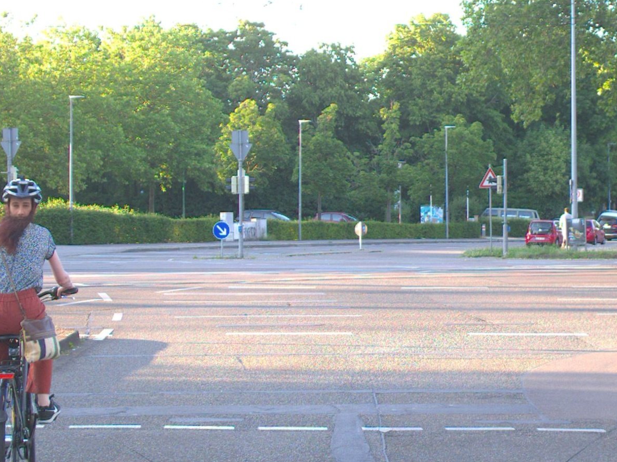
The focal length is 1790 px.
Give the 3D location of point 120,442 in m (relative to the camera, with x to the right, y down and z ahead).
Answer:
(-1.29, 1.45, 12.35)

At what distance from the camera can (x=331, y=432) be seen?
13.0m

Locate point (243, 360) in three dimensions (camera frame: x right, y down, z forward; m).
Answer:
(-0.68, 1.34, 18.60)

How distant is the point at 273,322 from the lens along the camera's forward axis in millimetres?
23875

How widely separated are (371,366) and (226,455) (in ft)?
21.4

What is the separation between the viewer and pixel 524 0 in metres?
63.4

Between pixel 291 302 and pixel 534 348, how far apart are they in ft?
25.5

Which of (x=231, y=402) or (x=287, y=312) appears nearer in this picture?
(x=231, y=402)

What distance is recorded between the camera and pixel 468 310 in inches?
1017

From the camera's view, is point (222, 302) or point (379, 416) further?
point (222, 302)

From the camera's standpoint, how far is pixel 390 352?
19909 millimetres

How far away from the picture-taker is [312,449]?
12.1 m

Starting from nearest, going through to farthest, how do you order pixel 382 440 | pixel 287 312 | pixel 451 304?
pixel 382 440
pixel 287 312
pixel 451 304

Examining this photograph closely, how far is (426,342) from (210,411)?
7362 millimetres

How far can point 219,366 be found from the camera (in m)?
17.9

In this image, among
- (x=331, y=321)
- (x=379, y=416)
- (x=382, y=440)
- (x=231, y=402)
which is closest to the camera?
(x=382, y=440)

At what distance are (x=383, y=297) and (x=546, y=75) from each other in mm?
42449

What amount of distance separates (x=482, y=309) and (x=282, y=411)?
12406 millimetres

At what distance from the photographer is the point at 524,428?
517 inches

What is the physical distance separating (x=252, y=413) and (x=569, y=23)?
1999 inches

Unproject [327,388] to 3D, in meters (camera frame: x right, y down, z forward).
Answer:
(0.17, 1.39, 15.84)

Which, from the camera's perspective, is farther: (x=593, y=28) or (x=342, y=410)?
(x=593, y=28)

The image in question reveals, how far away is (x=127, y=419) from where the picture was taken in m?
13.5
